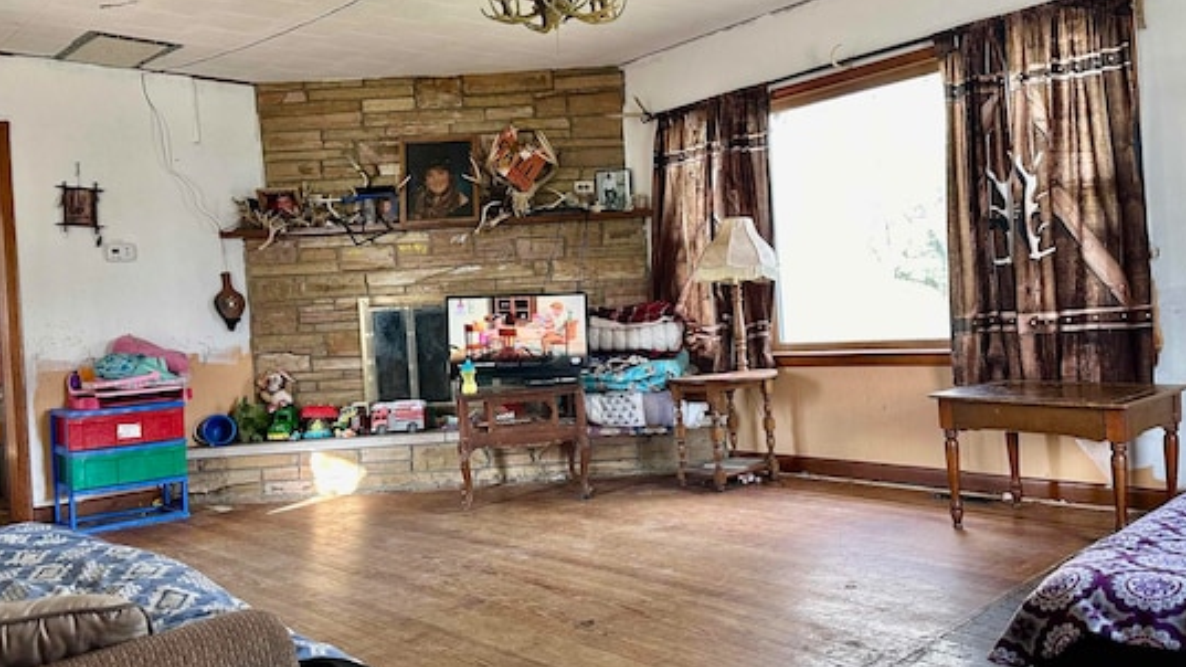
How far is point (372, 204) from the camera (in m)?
5.840
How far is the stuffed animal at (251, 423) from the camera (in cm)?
566.0
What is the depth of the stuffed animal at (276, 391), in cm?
578.9
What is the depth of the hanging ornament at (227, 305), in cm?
578.3
